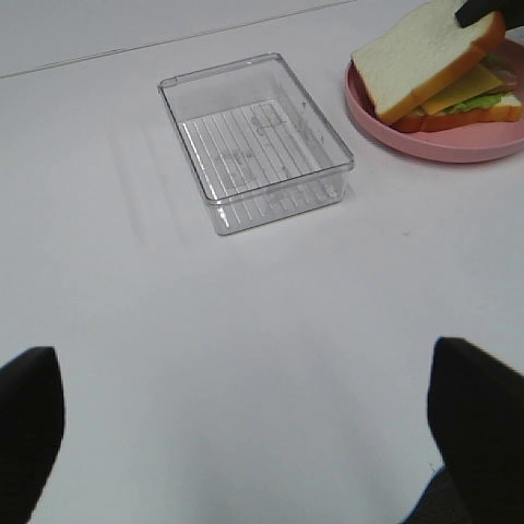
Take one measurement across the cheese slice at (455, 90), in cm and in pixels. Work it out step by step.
Physical size ≈ 8.0 cm
Endpoints: (422, 107), (491, 73)
Apparent size = sqrt((491 - 422)^2 + (107 - 73)^2) = 77 px
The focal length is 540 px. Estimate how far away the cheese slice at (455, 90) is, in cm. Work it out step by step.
Distance from the camera = focal length * physical size / apparent size = 540 * 8.0 / 77 = 56.1 cm
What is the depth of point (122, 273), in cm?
45.2
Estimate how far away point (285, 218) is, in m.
0.482
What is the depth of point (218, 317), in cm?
41.8
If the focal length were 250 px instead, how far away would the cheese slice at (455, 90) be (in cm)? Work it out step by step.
Distance from the camera = focal length * physical size / apparent size = 250 * 8.0 / 77 = 26.0 cm
